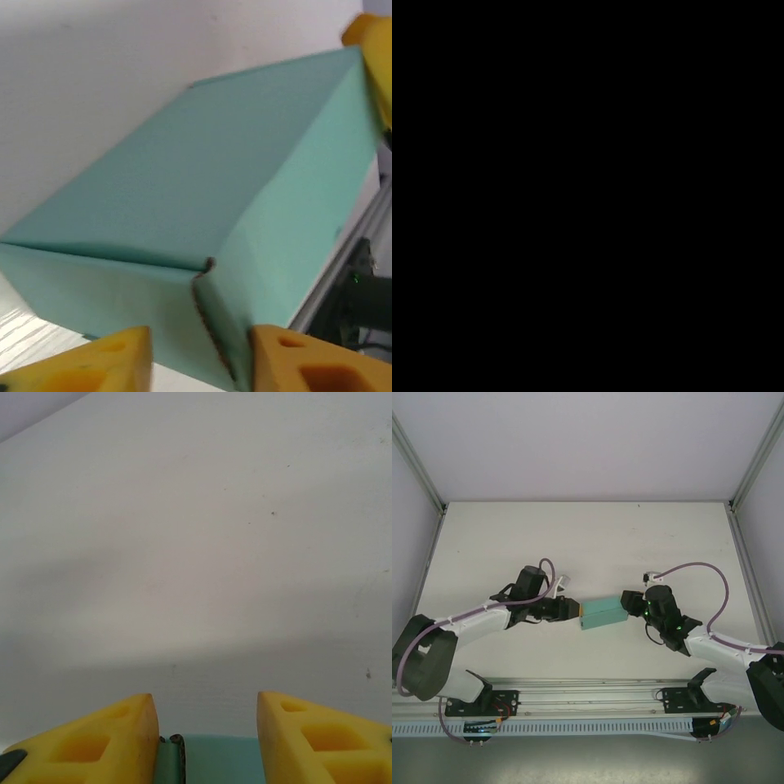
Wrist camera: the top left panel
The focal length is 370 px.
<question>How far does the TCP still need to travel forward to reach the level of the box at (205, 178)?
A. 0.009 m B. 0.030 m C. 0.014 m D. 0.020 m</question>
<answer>B. 0.030 m</answer>
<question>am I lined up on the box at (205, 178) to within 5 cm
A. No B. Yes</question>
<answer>B. Yes</answer>
